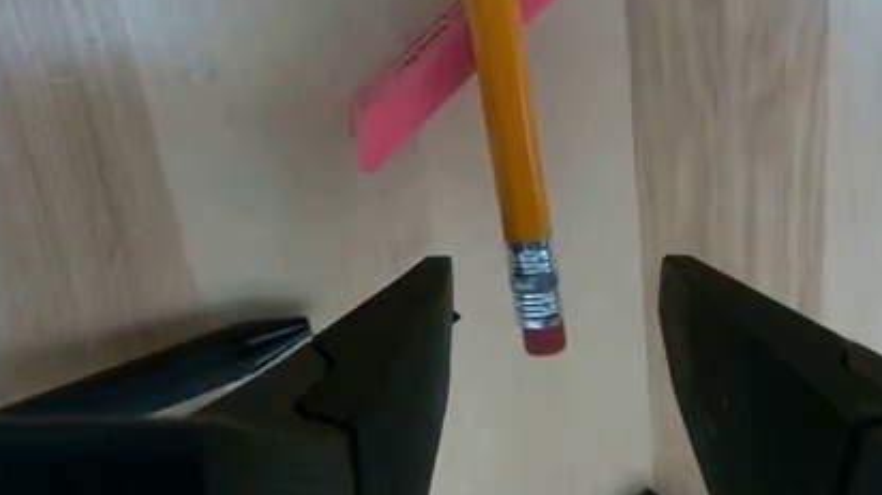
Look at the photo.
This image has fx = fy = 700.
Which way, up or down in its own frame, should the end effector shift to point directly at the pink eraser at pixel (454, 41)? up
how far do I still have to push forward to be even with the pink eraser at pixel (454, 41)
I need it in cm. 1.1 cm
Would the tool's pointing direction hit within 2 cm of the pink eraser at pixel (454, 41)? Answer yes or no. no
